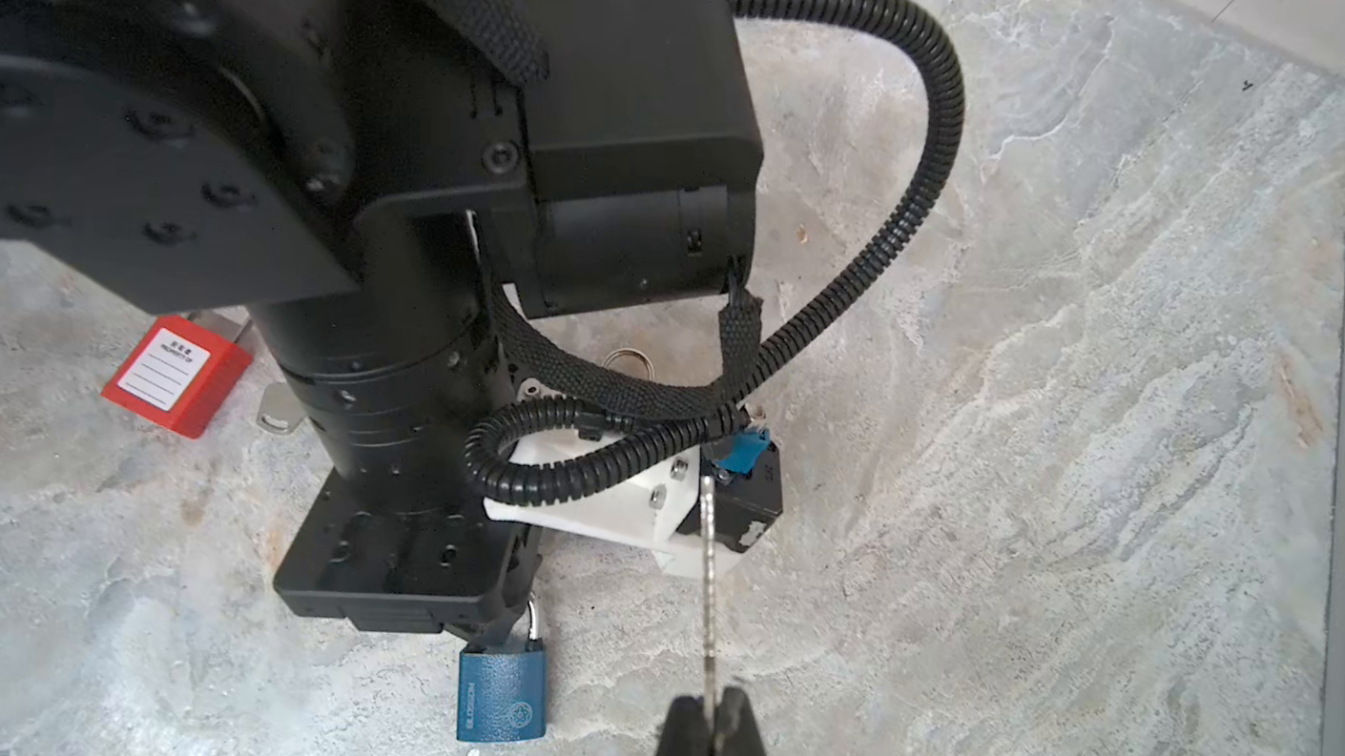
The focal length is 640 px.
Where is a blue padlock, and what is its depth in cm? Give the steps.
Position in the image: (500, 676)
Opposite edges: (459, 669), (546, 669)
Span in pixels = 546 - 459 = 87 px
Actual span ≈ 3.8 cm
Depth = focal length * actual span / span in pixels = 640 * 3.8 / 87 = 28.0 cm
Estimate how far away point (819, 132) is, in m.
0.416
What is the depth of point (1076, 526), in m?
0.351
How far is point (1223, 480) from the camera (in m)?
0.370
